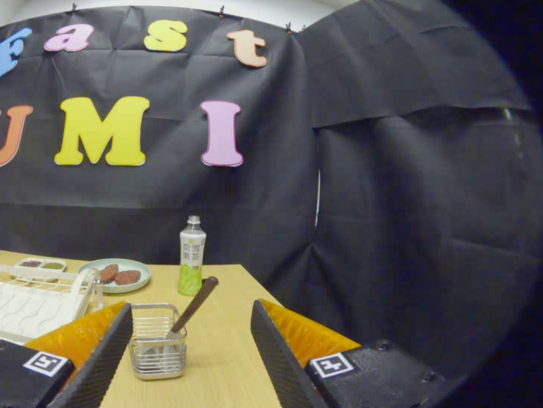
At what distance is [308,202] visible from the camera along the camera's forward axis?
1.032 metres

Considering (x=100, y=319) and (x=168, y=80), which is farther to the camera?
(x=168, y=80)

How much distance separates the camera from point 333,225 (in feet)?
3.106

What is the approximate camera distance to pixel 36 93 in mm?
500

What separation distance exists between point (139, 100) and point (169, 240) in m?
0.637

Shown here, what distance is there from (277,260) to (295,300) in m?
0.259

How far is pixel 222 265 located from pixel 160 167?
1.503 ft

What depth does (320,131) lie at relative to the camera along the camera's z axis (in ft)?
3.283

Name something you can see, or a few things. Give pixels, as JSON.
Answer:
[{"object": "wooden table", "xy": [196, 399]}, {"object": "wire basket", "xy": [157, 351]}]

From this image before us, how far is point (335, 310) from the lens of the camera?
872 millimetres

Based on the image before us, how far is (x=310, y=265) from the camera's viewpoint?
1025mm

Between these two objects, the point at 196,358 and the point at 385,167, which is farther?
the point at 385,167

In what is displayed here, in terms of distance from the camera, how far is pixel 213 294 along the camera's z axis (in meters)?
0.534

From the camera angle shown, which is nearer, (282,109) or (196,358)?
(196,358)

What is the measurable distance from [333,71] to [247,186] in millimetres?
706

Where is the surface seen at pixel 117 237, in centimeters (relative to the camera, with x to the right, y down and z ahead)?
(-54.4, 13.9, 73.3)

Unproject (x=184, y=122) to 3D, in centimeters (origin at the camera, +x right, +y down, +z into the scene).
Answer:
(-31.2, -36.5, 83.6)

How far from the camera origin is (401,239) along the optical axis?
0.702m
